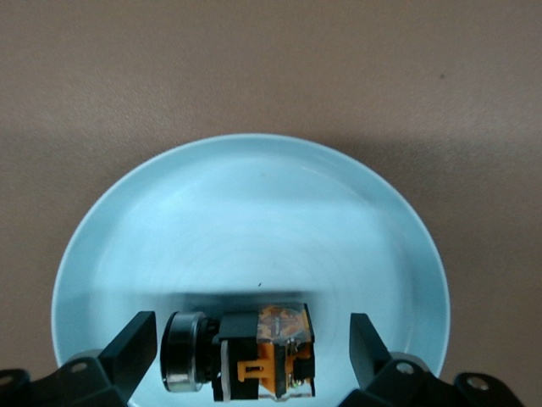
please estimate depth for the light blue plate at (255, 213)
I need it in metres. approximately 0.157 metres
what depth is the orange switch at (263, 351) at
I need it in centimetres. approximately 14.0 centimetres
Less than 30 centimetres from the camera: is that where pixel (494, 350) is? yes
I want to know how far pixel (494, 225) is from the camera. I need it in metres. approximately 0.171 metres
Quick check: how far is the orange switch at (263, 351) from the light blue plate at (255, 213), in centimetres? approximately 6.1 centimetres
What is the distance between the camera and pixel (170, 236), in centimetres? approximately 15.8 centimetres
